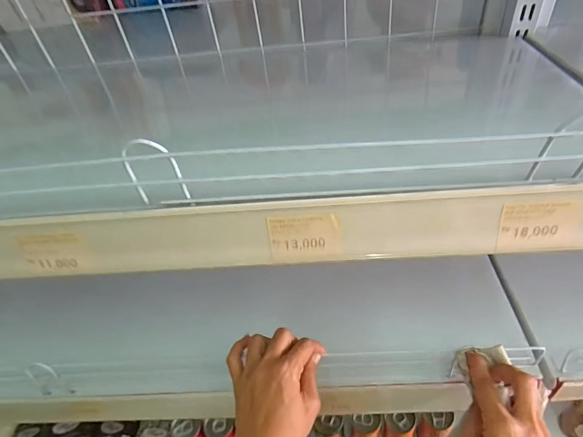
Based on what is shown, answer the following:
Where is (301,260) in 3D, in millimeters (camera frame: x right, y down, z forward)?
(8, 28, 249)

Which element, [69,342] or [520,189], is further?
[69,342]

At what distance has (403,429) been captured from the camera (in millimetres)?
599

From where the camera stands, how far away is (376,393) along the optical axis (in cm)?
43.4

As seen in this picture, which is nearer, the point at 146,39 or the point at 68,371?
the point at 68,371

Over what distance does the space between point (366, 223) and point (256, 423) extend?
21.5cm

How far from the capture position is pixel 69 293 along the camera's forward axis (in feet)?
2.946

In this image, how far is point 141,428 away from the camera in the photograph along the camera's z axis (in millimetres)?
728

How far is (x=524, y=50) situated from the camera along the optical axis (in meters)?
0.440

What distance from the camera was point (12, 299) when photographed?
0.817 m

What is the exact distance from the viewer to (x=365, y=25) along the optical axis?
700mm

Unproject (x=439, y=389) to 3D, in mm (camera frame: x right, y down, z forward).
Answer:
(171, 197, 412)

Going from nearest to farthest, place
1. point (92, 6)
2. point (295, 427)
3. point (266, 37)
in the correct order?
point (295, 427), point (92, 6), point (266, 37)

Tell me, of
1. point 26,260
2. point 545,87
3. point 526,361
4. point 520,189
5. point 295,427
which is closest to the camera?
point 520,189

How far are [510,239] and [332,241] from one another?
11.2 cm

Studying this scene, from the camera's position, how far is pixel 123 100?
69.8cm

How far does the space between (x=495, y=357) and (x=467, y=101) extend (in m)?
0.323

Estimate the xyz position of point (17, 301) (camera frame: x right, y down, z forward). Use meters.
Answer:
(-0.568, 0.178, 0.828)

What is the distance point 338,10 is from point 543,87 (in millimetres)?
372

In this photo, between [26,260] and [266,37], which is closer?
[26,260]

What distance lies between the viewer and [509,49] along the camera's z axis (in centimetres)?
44.1

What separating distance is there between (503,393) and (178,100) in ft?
1.705

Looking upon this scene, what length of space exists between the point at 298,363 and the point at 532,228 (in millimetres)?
235
